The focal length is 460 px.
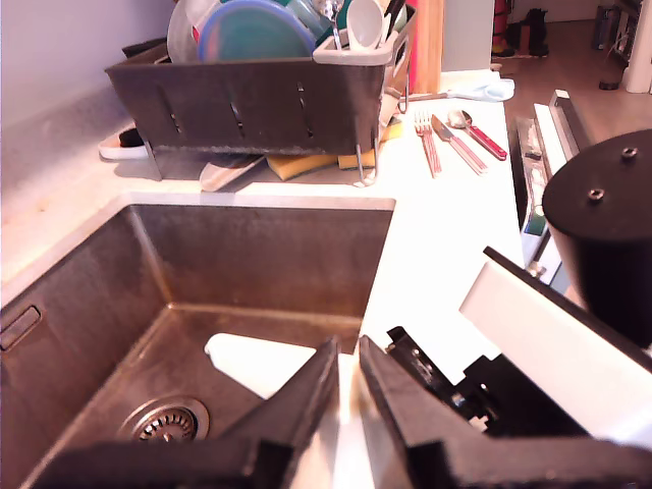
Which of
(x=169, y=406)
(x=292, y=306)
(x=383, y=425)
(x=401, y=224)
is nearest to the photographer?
(x=383, y=425)

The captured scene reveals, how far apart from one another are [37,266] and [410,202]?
399 mm

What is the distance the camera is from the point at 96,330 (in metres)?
0.581

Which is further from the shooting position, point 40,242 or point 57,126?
point 57,126

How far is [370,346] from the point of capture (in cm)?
12.3

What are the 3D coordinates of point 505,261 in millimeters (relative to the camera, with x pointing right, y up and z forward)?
(52, -2, 144)

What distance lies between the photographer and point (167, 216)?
2.018ft

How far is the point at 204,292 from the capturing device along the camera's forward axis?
68.5 cm

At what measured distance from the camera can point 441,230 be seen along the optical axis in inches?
17.42

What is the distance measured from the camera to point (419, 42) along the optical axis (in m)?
0.824

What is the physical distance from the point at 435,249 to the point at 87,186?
45.1 cm

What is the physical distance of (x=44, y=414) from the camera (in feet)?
1.708

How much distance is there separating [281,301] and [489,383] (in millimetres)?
488

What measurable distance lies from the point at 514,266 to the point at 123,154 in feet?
2.055

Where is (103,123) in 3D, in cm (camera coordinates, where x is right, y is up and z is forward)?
(-36.1, 20.1, 71.4)

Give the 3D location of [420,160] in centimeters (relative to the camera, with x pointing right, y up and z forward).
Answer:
(10.2, 11.6, 57.0)

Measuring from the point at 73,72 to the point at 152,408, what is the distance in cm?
48.2

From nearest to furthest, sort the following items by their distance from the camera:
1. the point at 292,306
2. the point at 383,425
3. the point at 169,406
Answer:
the point at 383,425 < the point at 169,406 < the point at 292,306

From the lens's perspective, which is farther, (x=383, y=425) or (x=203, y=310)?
(x=203, y=310)

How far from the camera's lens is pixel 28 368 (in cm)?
49.9

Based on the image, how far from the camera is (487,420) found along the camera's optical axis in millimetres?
177

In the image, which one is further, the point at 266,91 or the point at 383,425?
the point at 266,91

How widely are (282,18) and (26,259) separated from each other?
364mm
